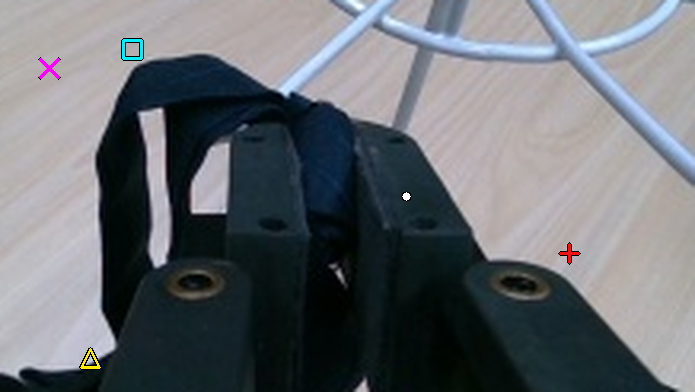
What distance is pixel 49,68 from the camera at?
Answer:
Depth: 38.5 cm.
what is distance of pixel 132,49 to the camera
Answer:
Roughly 40.6 cm from the viewpoint.
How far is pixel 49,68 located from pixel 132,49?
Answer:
Close to 5.0 cm.
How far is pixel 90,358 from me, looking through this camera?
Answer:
It's about 29.3 cm away.
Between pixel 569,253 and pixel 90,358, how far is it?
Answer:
About 24.6 cm, straight-line.
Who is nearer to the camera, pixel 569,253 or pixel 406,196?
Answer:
Pixel 406,196.
